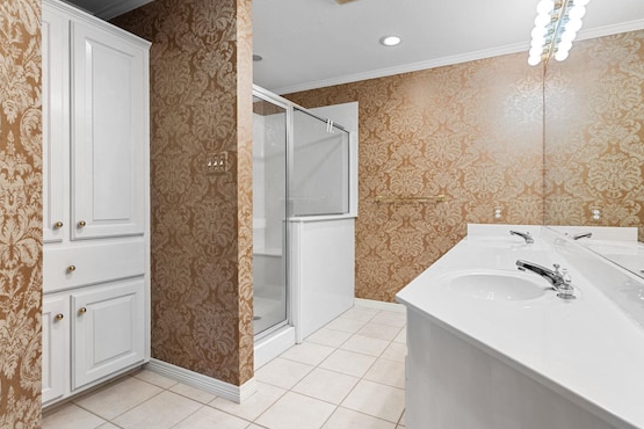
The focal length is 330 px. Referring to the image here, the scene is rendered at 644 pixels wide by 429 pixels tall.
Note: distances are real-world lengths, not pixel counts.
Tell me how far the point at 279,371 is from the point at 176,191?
1.27 metres

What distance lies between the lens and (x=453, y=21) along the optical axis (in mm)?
2311

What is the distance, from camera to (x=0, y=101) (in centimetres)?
82

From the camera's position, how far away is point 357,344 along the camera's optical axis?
247 centimetres

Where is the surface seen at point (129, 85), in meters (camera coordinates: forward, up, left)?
(1.93, 0.75, 1.11)

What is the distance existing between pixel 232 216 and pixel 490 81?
2.43 m

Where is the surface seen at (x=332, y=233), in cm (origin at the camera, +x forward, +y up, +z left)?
(298, -17, -10)

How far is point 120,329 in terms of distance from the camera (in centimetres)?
189

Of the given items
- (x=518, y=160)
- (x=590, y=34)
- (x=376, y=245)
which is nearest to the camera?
(x=590, y=34)

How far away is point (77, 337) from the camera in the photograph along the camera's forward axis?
1692 mm

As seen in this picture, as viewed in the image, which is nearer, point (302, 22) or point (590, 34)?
point (590, 34)

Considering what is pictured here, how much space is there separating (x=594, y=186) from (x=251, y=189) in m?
1.58

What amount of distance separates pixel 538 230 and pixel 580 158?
1257 mm

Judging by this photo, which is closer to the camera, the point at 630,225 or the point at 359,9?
the point at 630,225

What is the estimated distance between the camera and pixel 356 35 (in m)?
2.53

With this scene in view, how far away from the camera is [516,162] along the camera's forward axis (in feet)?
8.76

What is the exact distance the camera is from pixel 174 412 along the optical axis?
1.66 metres

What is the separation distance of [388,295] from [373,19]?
238cm

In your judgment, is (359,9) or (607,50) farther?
(359,9)

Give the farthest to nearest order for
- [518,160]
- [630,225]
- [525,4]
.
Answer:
[518,160]
[525,4]
[630,225]

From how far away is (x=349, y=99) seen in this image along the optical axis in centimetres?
339

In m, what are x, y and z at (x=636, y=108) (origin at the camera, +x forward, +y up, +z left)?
(0.93, 0.30, -0.90)

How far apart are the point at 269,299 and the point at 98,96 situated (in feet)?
5.44
